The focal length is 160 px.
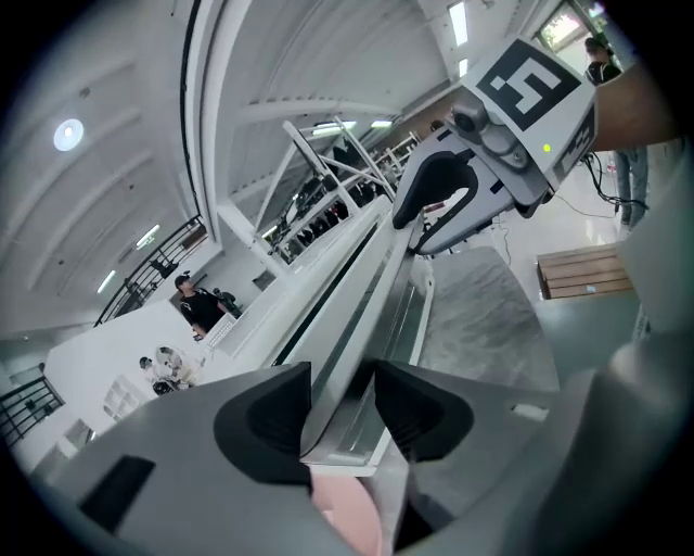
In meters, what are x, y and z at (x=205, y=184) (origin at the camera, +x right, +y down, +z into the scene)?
(-2.024, -1.369, 1.742)

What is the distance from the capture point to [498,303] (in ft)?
0.808

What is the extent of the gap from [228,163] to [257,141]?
0.750 m

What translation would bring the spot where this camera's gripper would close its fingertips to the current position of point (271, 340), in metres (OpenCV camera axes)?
(-0.068, -0.003, 0.013)

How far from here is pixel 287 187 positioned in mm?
1619

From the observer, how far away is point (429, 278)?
36.0cm

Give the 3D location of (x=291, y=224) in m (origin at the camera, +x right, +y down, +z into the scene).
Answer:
(-0.557, -0.556, 1.580)

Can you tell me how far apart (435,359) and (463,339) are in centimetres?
6.4

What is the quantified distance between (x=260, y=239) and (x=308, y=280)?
8.958 ft

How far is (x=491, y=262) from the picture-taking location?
31.9cm

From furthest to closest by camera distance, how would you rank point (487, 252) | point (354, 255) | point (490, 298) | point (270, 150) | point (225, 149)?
1. point (270, 150)
2. point (225, 149)
3. point (487, 252)
4. point (490, 298)
5. point (354, 255)

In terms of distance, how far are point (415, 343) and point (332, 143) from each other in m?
1.759

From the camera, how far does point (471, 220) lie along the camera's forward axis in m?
0.108

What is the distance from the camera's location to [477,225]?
106 mm

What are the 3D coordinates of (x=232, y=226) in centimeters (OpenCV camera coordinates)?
(-182.2, -84.5, 227.6)

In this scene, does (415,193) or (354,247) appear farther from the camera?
(354,247)

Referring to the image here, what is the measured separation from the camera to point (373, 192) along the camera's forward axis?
155.7 centimetres

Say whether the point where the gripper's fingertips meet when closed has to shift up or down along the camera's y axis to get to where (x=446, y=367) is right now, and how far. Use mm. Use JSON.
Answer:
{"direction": "down", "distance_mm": 100}

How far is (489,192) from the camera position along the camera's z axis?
9.2 cm

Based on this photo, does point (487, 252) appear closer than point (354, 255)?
No

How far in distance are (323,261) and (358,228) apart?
0.083 meters

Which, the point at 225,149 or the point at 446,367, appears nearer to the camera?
the point at 446,367

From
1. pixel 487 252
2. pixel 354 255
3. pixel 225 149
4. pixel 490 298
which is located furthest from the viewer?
pixel 225 149

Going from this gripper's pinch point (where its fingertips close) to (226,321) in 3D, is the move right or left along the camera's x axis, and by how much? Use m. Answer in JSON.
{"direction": "left", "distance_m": 1.075}

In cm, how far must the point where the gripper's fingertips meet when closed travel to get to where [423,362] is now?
23.9

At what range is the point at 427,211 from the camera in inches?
62.09

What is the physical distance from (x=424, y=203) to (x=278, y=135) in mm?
3105
